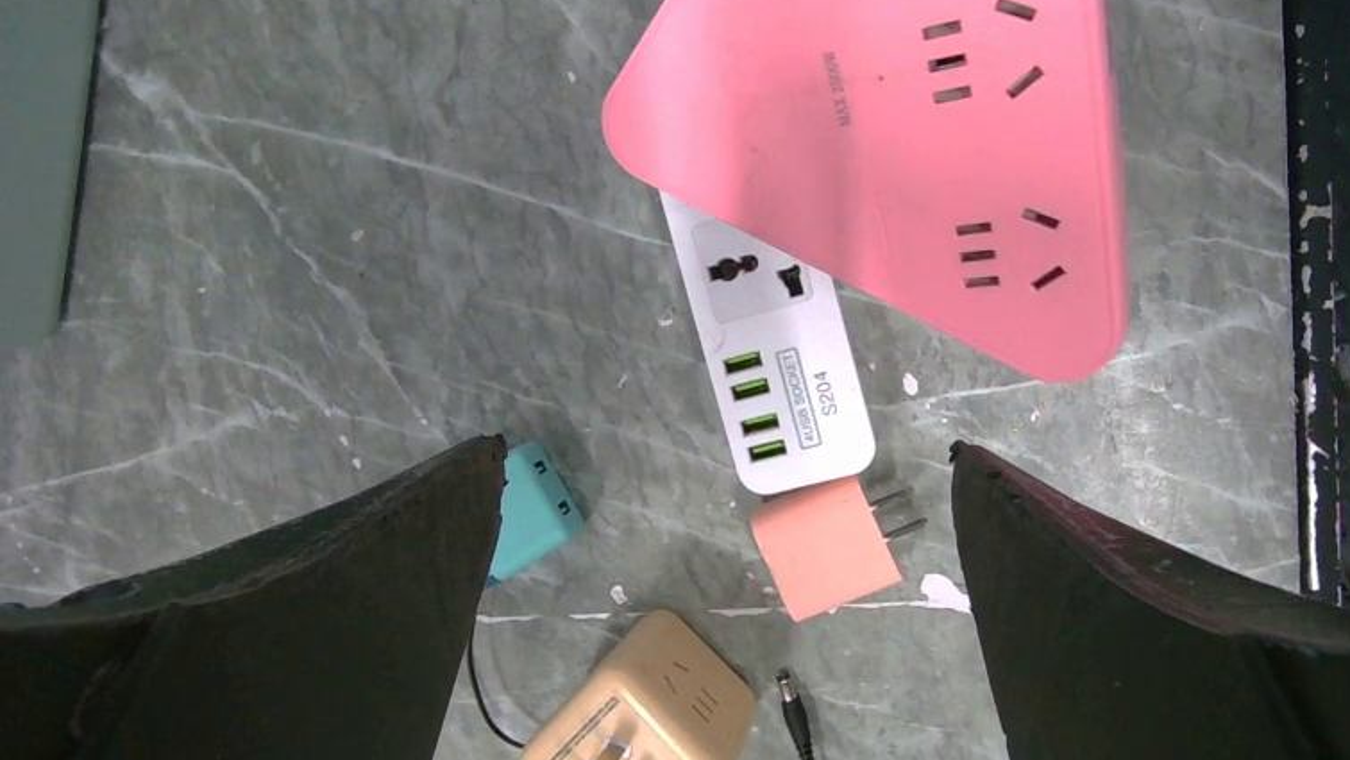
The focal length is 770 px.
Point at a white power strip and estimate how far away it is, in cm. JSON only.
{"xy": [766, 310], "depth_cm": 26.1}
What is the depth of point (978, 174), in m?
0.160
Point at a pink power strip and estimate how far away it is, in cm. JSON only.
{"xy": [860, 99], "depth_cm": 16.2}
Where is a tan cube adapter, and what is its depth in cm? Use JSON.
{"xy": [649, 726], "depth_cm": 25.0}
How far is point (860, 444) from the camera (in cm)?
26.1
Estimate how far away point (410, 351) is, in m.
0.311
